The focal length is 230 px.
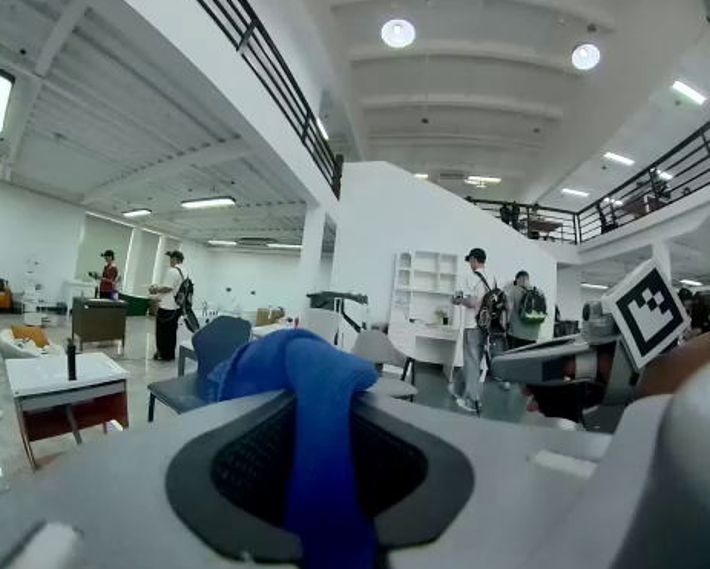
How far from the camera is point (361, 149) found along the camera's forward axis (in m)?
5.606

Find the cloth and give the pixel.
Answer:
[321, 503]

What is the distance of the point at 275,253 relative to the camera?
5.378m

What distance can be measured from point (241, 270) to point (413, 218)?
409.9 centimetres

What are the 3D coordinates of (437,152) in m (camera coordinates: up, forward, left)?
(4.154, 6.827, -2.774)

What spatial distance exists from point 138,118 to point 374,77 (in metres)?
4.972

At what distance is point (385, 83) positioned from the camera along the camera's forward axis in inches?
174.83

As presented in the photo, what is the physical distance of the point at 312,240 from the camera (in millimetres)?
3264

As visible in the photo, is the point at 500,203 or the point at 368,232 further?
the point at 500,203

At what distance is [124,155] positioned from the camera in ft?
6.277

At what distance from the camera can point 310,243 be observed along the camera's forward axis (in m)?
3.260

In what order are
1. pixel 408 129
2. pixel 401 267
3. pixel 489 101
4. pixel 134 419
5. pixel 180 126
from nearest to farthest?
pixel 134 419 < pixel 180 126 < pixel 401 267 < pixel 489 101 < pixel 408 129

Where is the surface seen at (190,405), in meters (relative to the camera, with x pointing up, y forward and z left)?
(-0.592, 0.850, 0.750)

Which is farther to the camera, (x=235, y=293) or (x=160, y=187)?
(x=235, y=293)

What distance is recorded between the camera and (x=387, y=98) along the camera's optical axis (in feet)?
16.026

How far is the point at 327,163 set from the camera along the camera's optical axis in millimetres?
3825

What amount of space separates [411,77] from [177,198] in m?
5.702

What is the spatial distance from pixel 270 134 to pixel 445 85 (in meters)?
4.958
